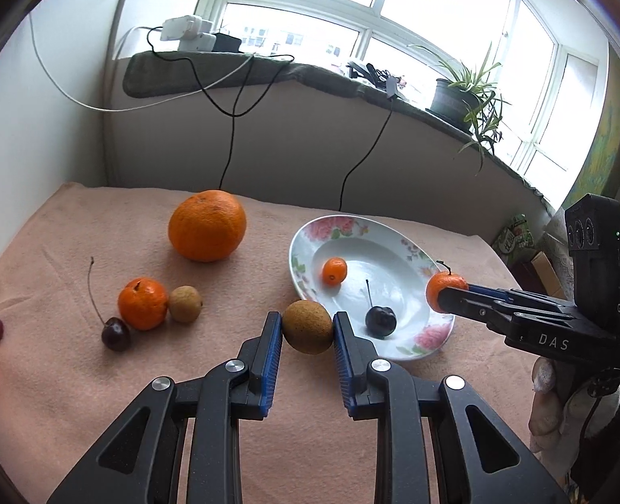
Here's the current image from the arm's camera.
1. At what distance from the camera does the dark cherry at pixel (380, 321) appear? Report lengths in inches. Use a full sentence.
The camera is separated from the dark cherry at pixel (380, 321) by 7.6 inches.
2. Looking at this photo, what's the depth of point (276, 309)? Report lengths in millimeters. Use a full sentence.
From where the picture was taken, point (276, 309) is about 201 millimeters away.
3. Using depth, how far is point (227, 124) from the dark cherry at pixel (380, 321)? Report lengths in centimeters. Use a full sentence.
From point (227, 124) to the dark cherry at pixel (380, 321) it is 37.2 centimeters.
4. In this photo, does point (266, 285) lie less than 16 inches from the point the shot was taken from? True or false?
true
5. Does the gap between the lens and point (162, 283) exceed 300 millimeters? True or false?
false
